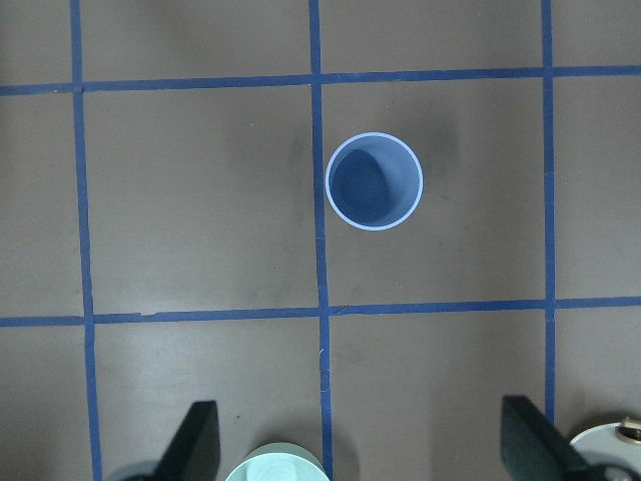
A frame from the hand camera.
distance camera to pixel (586, 166) (m) ... 0.476
pixel (231, 102) depth estimate (m) ... 0.471
pixel (24, 431) depth from viewpoint (m) ... 0.492
